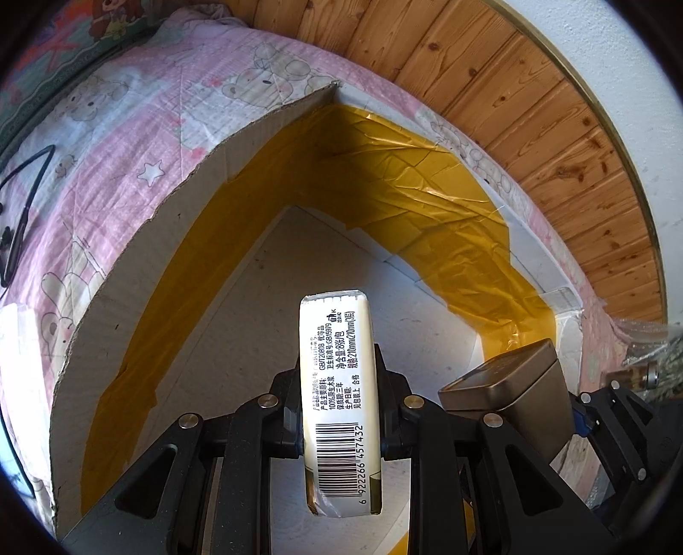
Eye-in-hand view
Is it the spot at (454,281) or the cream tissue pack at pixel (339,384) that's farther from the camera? the spot at (454,281)
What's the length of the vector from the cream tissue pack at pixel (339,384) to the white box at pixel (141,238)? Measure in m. 0.071 m
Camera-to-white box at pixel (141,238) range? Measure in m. 0.058 m
